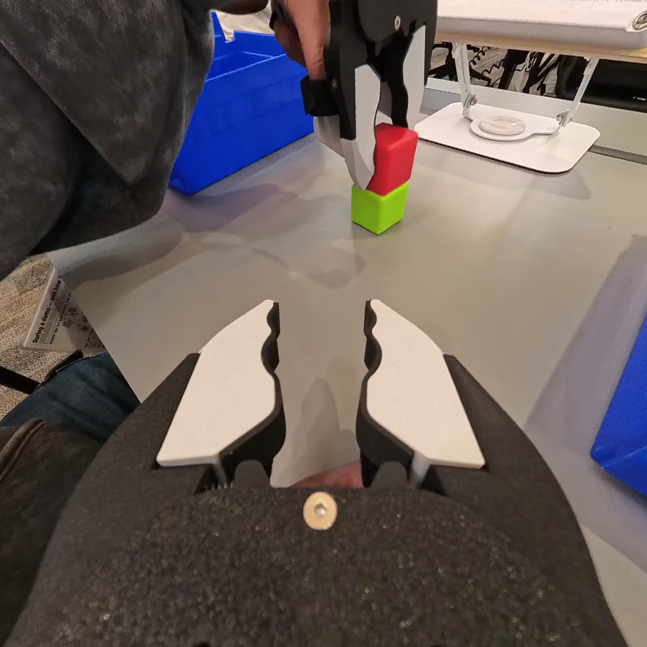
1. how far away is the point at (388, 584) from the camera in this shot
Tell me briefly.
The camera is separated from the point at (388, 584) by 41 millimetres.
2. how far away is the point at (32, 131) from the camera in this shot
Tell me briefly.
The camera is separated from the point at (32, 131) by 168 millimetres.
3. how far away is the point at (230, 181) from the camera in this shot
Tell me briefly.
The camera is separated from the point at (230, 181) by 373 millimetres.
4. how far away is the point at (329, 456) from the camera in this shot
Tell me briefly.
The camera is separated from the point at (329, 456) by 167 millimetres.
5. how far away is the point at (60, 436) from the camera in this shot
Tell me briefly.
The camera is separated from the point at (60, 436) by 287 millimetres.
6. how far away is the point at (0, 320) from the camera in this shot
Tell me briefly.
The camera is separated from the point at (0, 320) by 1217 millimetres.
